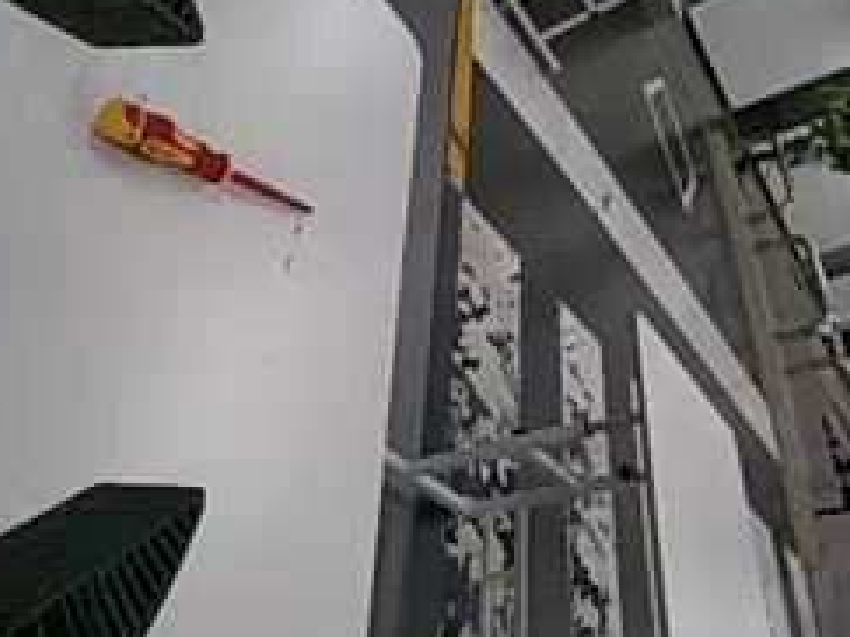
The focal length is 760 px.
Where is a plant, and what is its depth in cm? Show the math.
Pixel: (841, 134)
Opposite edges: (826, 162), (843, 84)
Apparent span = sqrt((843 - 826)^2 + (162 - 84)^2) = 80 px
Physical span: about 84.7 cm
Depth = focal length * physical span / apparent span = 760 * 84.7 / 80 = 804.6 cm
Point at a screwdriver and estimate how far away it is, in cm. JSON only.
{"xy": [131, 127], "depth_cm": 47.3}
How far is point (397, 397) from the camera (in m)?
1.952
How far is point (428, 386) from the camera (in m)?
2.095
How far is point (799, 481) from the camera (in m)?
6.014
